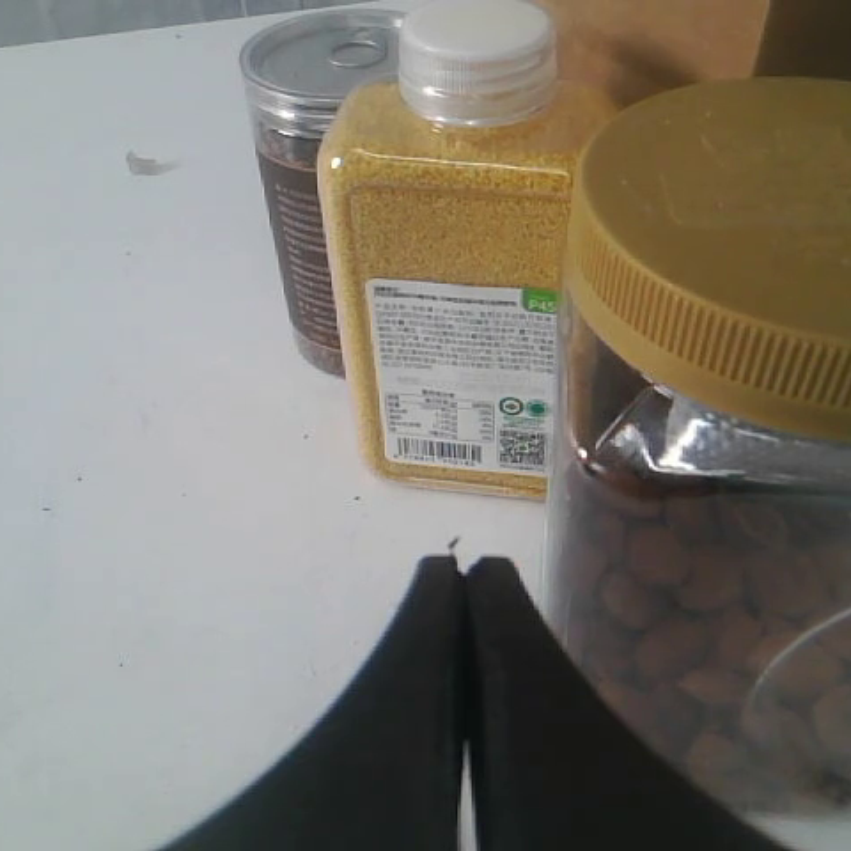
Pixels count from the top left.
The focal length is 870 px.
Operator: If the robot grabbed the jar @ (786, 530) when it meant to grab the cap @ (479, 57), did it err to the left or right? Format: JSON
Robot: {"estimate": "right"}
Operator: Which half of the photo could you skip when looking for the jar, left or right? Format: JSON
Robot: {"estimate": "left"}
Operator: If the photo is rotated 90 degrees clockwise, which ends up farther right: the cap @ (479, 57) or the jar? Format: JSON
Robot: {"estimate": "the cap"}
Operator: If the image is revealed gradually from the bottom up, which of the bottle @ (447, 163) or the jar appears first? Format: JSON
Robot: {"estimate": "the jar"}
